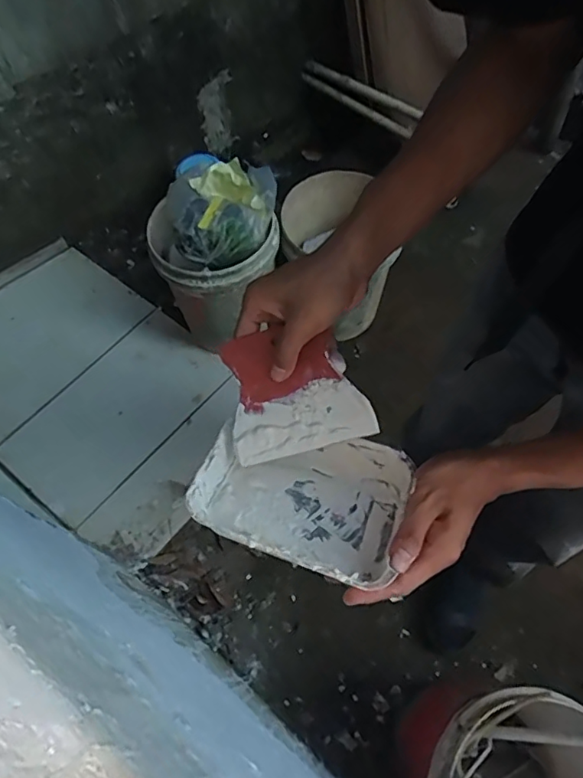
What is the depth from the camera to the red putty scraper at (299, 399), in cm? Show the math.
Edge pixels: (233, 448), (374, 411)
Physical size across the view ≈ 12.2 cm
Size in pixels = √((374 - 233)² + (448 - 411)²) = 146 px
Focal length ≈ 530 px
Depth = focal length × physical size / size in pixels = 530 × 12.2 / 146 = 44.3 cm
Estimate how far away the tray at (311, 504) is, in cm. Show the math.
Edge pixels: (202, 463), (397, 529)
Physical size across the view ≈ 17.2 cm
Size in pixels = √((397 - 202)² + (529 - 463)²) = 206 px
Depth = focal length × physical size / size in pixels = 530 × 17.2 / 206 = 44.3 cm
